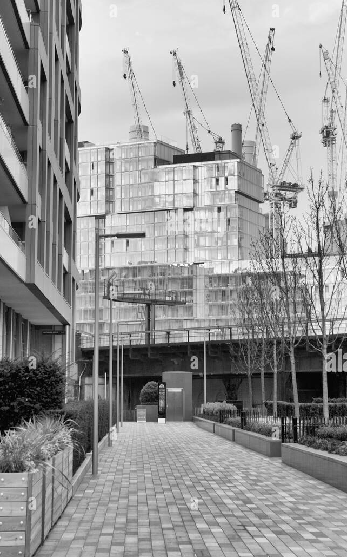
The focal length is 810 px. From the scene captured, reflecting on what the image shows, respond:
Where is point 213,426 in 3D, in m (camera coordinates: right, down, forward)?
(2.00, 7.33, 40.27)

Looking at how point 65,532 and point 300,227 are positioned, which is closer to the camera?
point 65,532

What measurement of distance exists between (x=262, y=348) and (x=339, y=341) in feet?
85.9

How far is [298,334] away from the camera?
70.5 metres

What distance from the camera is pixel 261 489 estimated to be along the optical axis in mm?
17090

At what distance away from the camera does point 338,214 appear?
2705 cm

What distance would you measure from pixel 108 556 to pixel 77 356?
69.8 meters

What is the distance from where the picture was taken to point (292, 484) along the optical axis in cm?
1800

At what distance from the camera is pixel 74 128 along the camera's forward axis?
160 ft

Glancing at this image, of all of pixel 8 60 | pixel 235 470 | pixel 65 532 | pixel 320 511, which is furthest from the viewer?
pixel 8 60

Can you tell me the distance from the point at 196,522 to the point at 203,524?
0.24 meters

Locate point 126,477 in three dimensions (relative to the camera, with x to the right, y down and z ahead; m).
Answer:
(-1.12, 4.76, 19.62)

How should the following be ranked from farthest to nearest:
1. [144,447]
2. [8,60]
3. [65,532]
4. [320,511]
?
[144,447], [8,60], [320,511], [65,532]

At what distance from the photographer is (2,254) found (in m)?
23.4

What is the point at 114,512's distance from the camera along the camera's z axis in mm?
13775

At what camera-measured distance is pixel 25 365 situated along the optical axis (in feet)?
58.4

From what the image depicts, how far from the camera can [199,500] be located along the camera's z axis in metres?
15.3

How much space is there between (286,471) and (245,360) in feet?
106

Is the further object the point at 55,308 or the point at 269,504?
the point at 55,308

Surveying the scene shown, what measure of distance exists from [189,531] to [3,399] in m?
6.85

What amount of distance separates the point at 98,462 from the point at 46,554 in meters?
13.8

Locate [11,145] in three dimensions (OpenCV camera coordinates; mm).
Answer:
(-5192, -4253, 25816)
